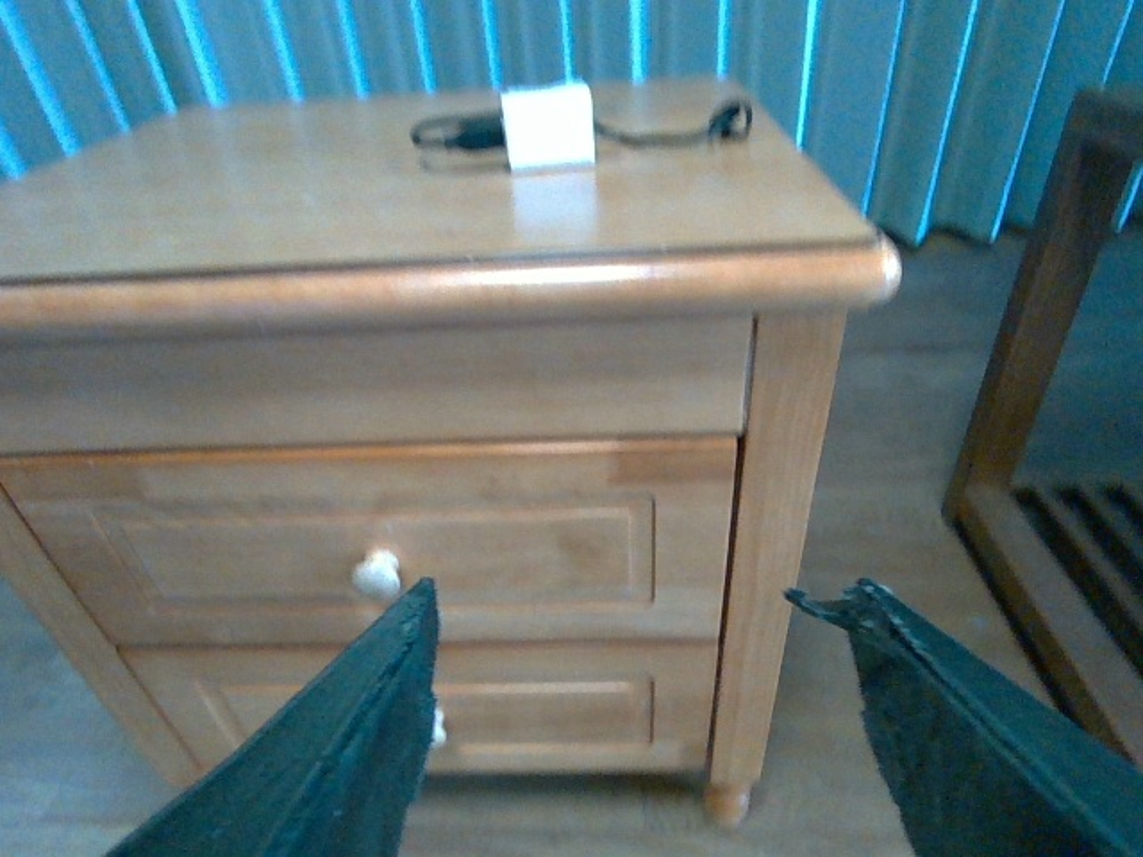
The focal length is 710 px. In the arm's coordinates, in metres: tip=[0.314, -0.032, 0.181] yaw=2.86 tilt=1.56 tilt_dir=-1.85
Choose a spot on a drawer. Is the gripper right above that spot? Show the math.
Drawer: pixel (545, 540)
Going straight down, the gripper lands at: (632, 711)
Offset right in the picture ≈ -0.033 m
Offset up in the picture ≈ 0.215 m
Picture right, in the arm's axes = (cos(yaw), sin(yaw)) = (cos(2.86), sin(2.86)) = (-0.961, 0.278)
Picture up, in the arm's axes = (-sin(yaw), cos(yaw)) = (-0.278, -0.961)
Move = offset right * picture right + offset up * picture up = -0.033 * (-0.961, 0.278) + 0.215 * (-0.278, -0.961) = (-0.028, -0.216) m
New position = tip + move = (0.314, -0.032) + (-0.028, -0.216) = (0.286, -0.248) m
Distance to move = sqrt((-0.028)^2 + (-0.216)^2) = 0.218 m
Lined up (within 0.02 m)? 0.218 >= 0.02, so no
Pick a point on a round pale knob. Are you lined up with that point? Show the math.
Round pale knob: pixel (379, 572)
Going straight down, the gripper lands at: (632, 711)
Offset right in the picture ≈ -0.121 m
Offset up in the picture ≈ 0.206 m
Picture right, in the arm's axes = (cos(yaw), sin(yaw)) = (cos(2.86), sin(2.86)) = (-0.961, 0.278)
Picture up, in the arm's axes = (-sin(yaw), cos(yaw)) = (-0.278, -0.961)
Move = offset right * picture right + offset up * picture up = -0.121 * (-0.961, 0.278) + 0.206 * (-0.278, -0.961) = (0.059, -0.232) m
New position = tip + move = (0.314, -0.032) + (0.059, -0.232) = (0.373, -0.264) m
Distance to move = sqrt(0.059^2 + (-0.232)^2) = 0.239 m
Lined up (within 0.02 m)? 0.239 >= 0.02, so no
